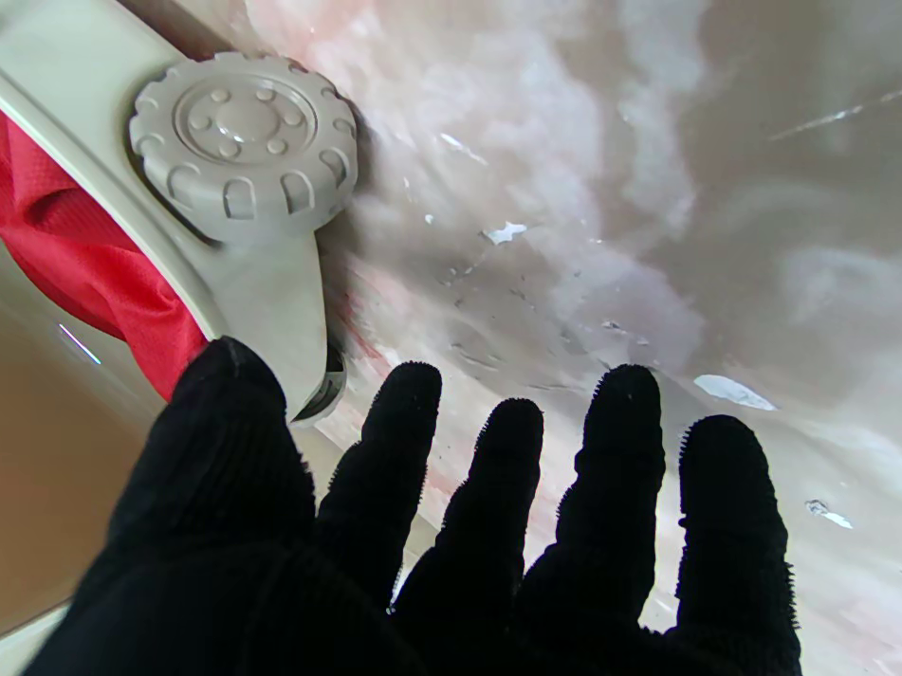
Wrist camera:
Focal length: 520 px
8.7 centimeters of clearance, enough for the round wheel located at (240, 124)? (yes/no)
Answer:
yes
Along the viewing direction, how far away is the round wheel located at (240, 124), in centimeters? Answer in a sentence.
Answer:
The depth of the round wheel located at (240, 124) is 13.4 centimeters.
